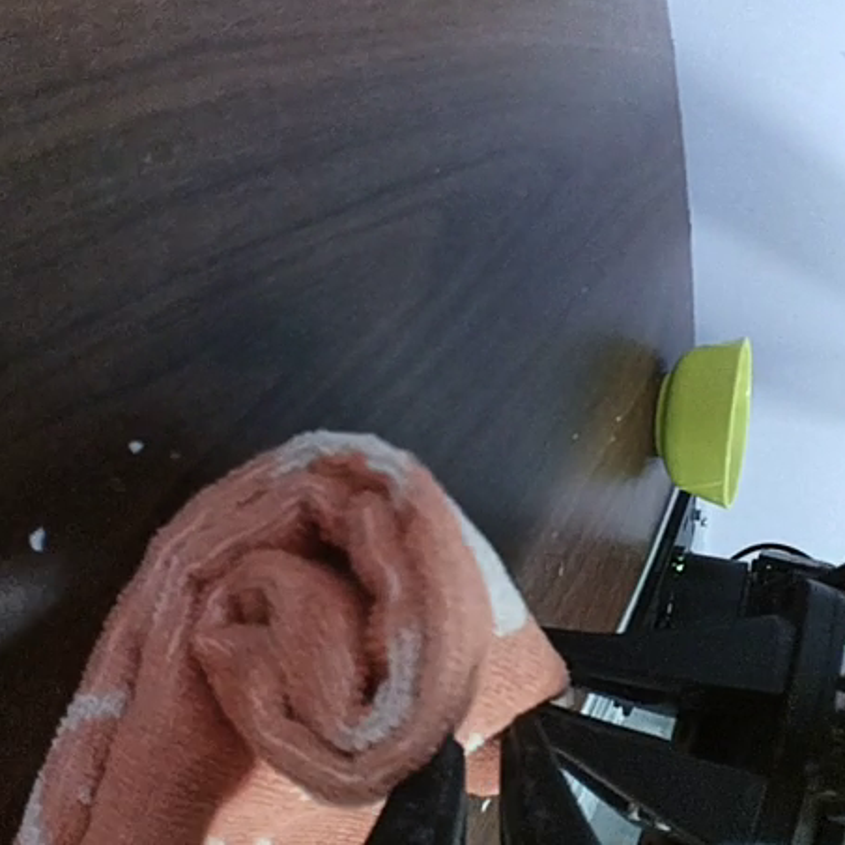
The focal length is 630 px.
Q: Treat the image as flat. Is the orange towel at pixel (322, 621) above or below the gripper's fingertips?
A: Above.
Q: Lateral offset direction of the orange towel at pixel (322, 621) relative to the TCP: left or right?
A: Left.
